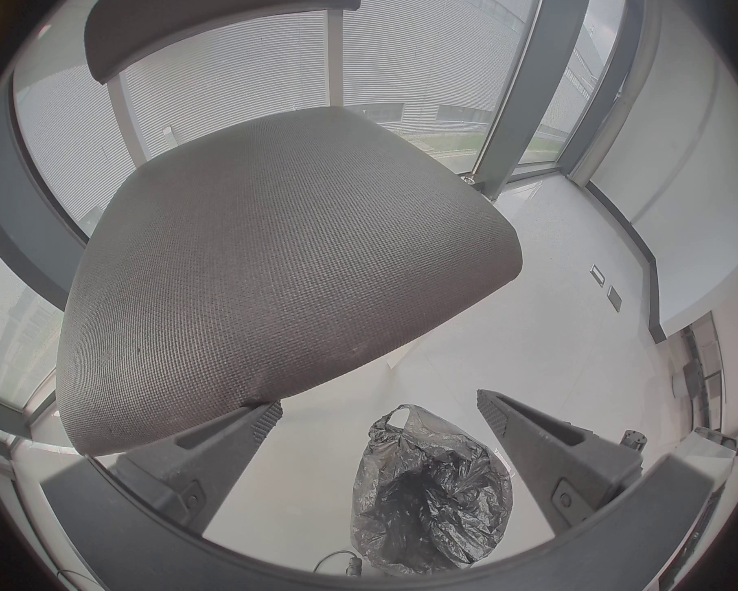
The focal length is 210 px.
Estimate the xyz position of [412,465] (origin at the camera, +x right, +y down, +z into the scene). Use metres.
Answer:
(0.059, 0.236, 0.243)

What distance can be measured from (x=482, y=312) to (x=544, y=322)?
271 mm

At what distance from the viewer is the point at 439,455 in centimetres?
24.1

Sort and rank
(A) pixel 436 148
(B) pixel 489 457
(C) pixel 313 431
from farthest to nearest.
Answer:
(A) pixel 436 148
(C) pixel 313 431
(B) pixel 489 457

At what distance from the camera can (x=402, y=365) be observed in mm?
540

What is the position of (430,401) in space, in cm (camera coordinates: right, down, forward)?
(15.5, 27.1, 49.6)

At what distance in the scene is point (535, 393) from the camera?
50.1cm

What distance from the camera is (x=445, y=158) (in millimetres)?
705

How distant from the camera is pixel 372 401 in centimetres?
49.1

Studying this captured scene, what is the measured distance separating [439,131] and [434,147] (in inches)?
2.39

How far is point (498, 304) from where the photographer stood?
652 millimetres

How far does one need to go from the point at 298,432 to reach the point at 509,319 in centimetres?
71.2

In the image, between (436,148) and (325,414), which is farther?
(436,148)

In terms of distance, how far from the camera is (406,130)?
58.5 centimetres

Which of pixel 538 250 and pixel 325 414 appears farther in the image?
pixel 538 250

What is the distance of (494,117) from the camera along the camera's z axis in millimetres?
621

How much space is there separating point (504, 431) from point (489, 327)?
630mm

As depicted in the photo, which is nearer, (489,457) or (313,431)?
(489,457)

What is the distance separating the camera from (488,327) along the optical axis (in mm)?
606

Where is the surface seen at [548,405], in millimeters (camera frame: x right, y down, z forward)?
(548, 341, 479)

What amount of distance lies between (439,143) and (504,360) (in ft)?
2.492

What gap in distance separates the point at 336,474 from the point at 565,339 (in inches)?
33.83

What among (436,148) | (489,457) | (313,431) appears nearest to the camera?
(489,457)
